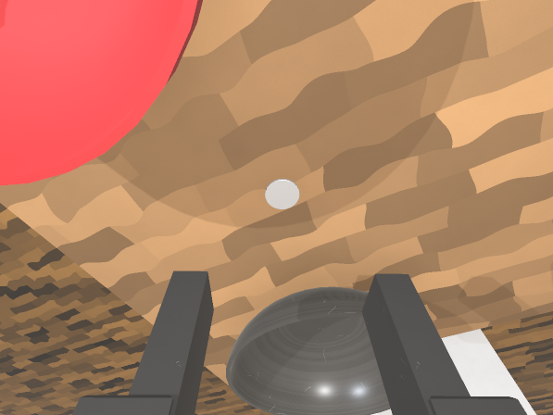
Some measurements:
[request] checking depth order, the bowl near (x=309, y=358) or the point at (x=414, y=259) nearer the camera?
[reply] The point at (x=414, y=259)
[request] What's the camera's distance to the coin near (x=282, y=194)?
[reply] 17.7cm
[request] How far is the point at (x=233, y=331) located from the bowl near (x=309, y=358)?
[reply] 7.8cm
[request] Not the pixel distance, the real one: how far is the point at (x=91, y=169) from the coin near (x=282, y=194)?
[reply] 11.5cm
